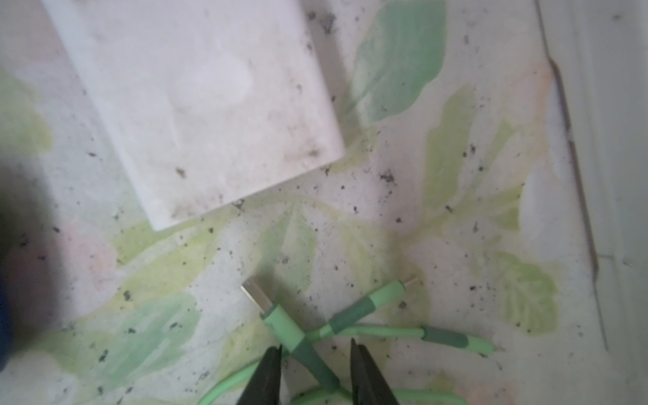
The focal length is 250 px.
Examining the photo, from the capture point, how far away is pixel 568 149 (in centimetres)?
11.1

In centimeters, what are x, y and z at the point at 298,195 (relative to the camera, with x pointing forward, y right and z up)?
(9.3, -1.0, 0.2)

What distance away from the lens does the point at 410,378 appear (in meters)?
0.112

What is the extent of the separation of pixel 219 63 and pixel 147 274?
0.071 meters

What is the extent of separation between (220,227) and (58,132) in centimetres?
5.5

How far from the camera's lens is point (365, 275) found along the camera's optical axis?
10.2 centimetres

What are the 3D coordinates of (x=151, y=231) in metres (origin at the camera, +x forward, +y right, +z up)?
(0.085, -0.060, -0.009)

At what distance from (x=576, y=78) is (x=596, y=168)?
1.49 inches

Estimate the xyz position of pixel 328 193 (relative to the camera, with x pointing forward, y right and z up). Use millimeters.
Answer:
(95, 1, 3)

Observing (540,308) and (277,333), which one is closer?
(277,333)

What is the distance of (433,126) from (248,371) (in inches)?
4.51

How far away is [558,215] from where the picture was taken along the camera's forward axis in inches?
4.51

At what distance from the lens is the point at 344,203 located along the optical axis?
9.7 cm

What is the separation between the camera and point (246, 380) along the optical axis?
0.319ft

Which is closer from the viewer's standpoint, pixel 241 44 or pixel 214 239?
pixel 241 44

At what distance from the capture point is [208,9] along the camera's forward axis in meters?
0.064

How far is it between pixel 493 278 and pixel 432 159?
0.058m

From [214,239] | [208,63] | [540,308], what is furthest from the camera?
[540,308]

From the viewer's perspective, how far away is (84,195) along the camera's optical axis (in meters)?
0.080

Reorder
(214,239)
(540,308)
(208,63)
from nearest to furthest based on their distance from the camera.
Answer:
(208,63)
(214,239)
(540,308)

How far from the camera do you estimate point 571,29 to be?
103 mm

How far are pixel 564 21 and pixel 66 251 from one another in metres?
0.197

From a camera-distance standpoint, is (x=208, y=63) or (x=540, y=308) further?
(x=540, y=308)
